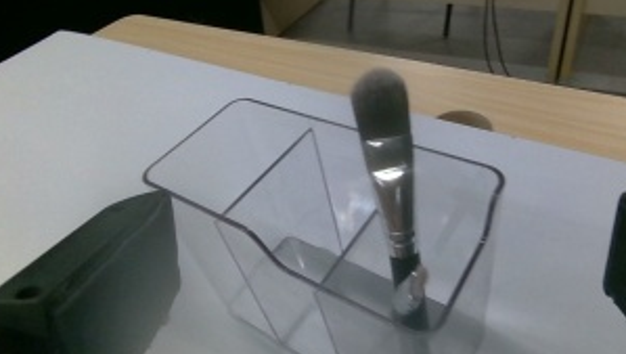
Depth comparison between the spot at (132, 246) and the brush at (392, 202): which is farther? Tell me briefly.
The brush at (392, 202), I'd say.
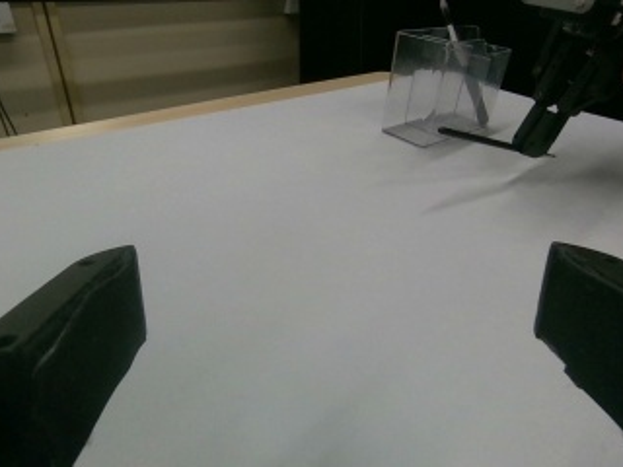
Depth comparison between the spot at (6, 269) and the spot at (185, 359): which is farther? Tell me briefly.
The spot at (6, 269), I'd say.
